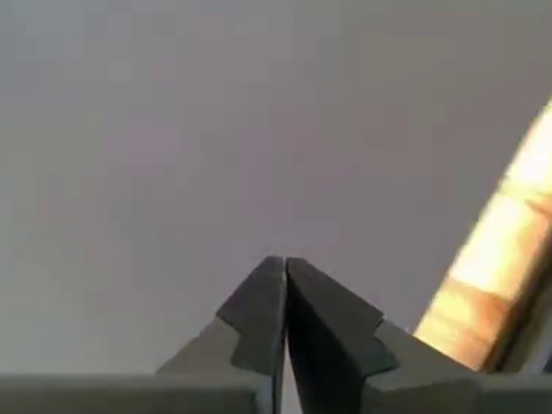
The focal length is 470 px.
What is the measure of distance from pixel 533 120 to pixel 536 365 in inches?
3.58

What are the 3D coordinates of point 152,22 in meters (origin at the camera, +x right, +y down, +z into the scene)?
(-0.047, -0.071, 0.176)

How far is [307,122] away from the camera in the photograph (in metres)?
0.183

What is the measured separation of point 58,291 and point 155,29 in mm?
111

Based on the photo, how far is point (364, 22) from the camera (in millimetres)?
179

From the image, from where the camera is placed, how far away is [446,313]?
0.623 ft

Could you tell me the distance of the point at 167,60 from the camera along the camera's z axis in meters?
0.178

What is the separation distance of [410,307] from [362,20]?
0.113 m

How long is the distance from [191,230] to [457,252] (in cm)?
10.5

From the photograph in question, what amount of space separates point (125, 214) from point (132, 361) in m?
0.060

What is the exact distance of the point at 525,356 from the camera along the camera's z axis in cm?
17.4

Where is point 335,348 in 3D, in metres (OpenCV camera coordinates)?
(0.008, 0.021, 0.069)

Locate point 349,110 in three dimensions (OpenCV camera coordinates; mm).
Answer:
(28, -37, 183)

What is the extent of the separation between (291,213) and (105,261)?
0.077 metres

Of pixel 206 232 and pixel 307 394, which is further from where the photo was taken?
pixel 206 232

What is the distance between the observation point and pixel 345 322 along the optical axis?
7.3cm

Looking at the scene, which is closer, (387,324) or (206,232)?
(387,324)

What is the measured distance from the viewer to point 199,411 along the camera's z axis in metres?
0.033

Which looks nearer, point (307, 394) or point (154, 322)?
point (307, 394)

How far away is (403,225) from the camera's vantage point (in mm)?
187

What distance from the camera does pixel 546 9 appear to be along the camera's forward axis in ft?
0.594
